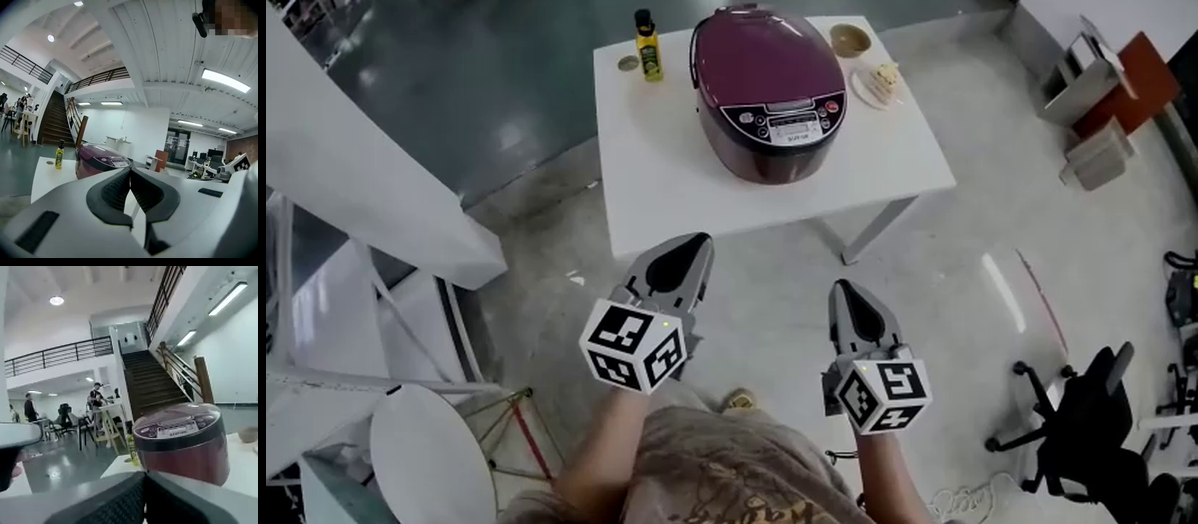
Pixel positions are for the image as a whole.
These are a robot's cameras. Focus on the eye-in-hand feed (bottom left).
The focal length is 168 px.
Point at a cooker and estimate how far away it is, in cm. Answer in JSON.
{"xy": [180, 440], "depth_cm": 33.5}
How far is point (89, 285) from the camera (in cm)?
677.1
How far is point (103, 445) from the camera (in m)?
3.250
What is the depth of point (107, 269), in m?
6.091
